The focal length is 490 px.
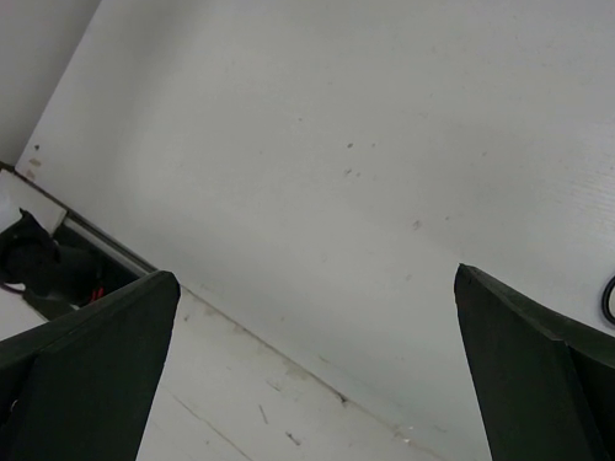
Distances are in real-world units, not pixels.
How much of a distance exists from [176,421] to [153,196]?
25.6 centimetres

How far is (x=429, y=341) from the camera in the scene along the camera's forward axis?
39.2 centimetres

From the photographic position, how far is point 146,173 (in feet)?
1.983

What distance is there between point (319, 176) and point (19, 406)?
0.414 meters

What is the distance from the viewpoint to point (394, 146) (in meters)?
0.448

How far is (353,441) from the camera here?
40.3cm

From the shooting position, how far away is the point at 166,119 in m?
0.612

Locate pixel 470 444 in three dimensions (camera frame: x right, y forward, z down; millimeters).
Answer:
(122, 360, 160)

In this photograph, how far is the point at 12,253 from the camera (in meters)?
0.490

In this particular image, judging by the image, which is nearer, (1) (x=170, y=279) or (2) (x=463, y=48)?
(1) (x=170, y=279)

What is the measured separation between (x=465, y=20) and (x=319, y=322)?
0.313 meters

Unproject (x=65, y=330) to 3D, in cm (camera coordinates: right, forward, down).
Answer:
(-4.7, 9.8, 2.0)

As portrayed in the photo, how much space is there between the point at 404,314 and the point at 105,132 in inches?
19.08

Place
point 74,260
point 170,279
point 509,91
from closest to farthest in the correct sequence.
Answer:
point 170,279, point 509,91, point 74,260

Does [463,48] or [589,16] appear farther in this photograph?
[463,48]

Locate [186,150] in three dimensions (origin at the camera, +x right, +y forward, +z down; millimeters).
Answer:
(-143, 582, -95)

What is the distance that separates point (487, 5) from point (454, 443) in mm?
380

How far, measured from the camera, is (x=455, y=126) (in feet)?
1.388

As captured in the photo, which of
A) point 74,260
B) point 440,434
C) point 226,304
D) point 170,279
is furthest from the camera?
point 74,260

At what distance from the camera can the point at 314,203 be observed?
0.476m

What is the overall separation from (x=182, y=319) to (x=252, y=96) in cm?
25.6

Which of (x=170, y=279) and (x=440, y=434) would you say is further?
(x=440, y=434)

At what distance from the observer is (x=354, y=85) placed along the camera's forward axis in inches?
19.12
